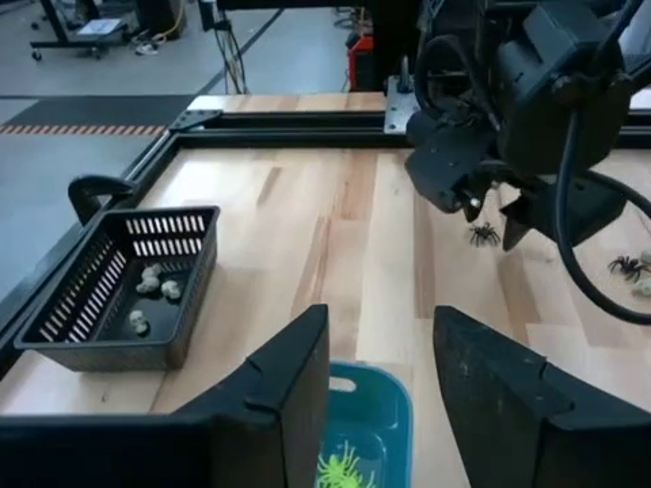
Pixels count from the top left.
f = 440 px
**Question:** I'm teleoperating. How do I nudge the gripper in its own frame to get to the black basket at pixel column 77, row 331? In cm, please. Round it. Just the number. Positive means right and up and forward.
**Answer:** [-22, -12, +20]

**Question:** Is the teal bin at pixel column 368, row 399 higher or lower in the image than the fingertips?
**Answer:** lower

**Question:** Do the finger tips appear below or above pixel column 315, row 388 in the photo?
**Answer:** above

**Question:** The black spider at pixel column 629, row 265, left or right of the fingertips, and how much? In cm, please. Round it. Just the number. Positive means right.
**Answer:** +24

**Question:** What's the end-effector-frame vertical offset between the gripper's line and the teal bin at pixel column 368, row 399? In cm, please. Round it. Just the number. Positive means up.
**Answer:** -12

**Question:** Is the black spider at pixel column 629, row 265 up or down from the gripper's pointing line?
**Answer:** down

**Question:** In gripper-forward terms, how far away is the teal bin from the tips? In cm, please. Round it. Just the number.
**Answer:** 12

